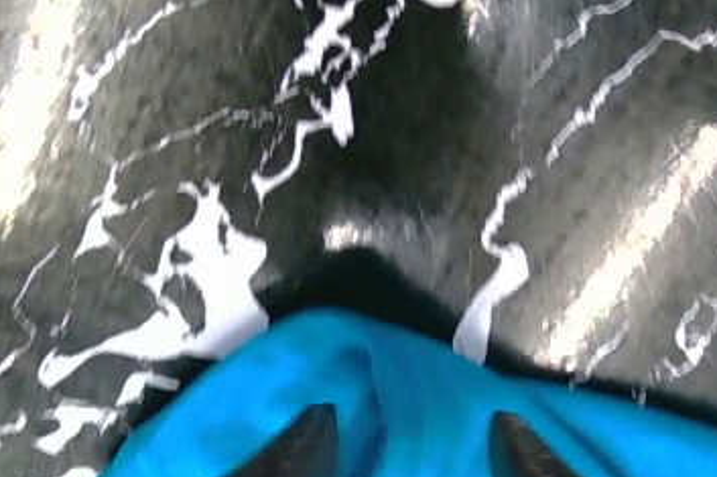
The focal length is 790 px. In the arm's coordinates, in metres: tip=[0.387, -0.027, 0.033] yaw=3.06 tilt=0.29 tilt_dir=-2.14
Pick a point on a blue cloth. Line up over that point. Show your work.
Blue cloth: at (409, 443)
Going straight down, the gripper lands at: (413, 431)
Error right in the picture ~ -0.001 m
Error up in the picture ~ -0.002 m
Picture right, in the arm's axes = (cos(yaw), sin(yaw)) = (cos(3.06), sin(3.06)) = (-0.997, 0.082)
Picture up, in the arm's axes = (-sin(yaw), cos(yaw)) = (-0.082, -0.997)
Move = error right * picture right + error up * picture up = -0.001 * (-0.997, 0.082) + (-0.002) * (-0.082, -0.997) = (0.001, 0.002) m
Goal = tip + move = (0.387, -0.027) + (0.001, 0.002) = (0.388, -0.025) m
Length of the move = sqrt(0.001**2 + 0.002**2) = 0.002 m
Lined up to begin with (within 0.02 m)? 0.002 < 0.02, so yes
